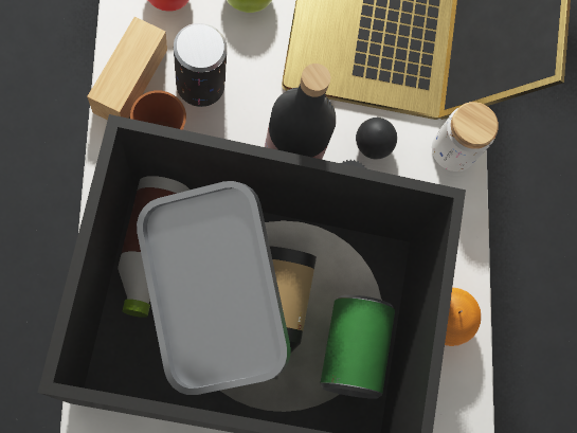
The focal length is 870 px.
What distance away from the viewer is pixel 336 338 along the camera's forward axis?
101.0cm

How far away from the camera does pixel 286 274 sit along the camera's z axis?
3.285ft

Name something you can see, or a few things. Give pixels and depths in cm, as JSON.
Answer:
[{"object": "tray", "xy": [213, 288], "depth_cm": 94.5}, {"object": "jar", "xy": [465, 137], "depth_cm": 111.0}, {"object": "bottle", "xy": [303, 115], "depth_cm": 96.0}, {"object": "ball", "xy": [376, 138], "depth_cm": 115.4}]

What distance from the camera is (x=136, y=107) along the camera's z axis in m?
1.114

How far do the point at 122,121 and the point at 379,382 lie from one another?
411 mm

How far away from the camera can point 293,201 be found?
3.592ft

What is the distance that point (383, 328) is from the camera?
1010 millimetres

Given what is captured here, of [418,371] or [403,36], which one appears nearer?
[418,371]

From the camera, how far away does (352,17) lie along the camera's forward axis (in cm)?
124.3

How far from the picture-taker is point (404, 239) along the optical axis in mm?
1169

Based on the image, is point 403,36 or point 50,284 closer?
point 403,36

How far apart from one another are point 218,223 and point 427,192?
0.233 metres

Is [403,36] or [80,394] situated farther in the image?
[403,36]

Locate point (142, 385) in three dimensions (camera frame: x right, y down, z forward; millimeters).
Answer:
(-182, 211, 1095)

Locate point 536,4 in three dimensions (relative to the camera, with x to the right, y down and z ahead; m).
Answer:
(0.321, -0.275, 1.121)

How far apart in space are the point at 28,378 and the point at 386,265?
1.004 meters

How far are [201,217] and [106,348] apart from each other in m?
0.259

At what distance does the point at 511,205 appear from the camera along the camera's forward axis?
205.6 cm
